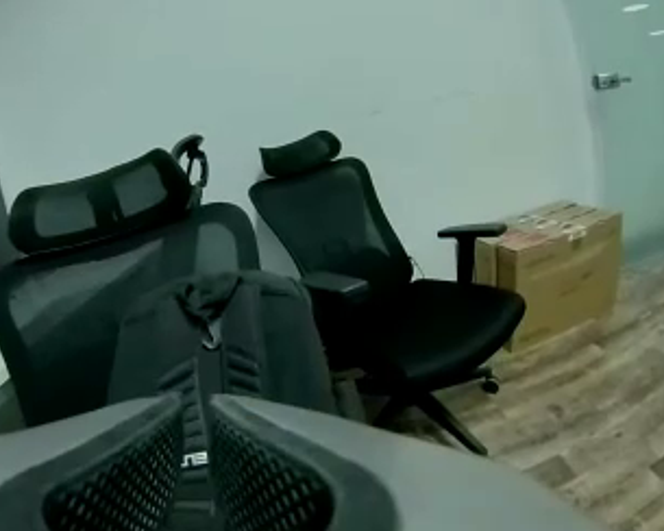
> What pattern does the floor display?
A wood-grain plank pattern
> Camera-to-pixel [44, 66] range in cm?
99.9 centimeters
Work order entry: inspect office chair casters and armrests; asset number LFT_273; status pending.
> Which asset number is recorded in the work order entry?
LFT_273
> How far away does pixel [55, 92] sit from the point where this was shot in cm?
105.5 centimeters
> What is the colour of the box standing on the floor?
The box is brown.
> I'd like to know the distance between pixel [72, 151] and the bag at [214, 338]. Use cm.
139.4 centimeters
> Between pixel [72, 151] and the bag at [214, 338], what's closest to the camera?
the bag at [214, 338]
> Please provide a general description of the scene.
The photograph shows an indoor room, apparently an office, with two black swivel chairs fitted with headrests near a pale wall. A dark backpack rests in front of the nearer chair, and a cardboard box stands on the floor to the right. Part of a grey device with perforated dark sections is visible along the bottom edge.
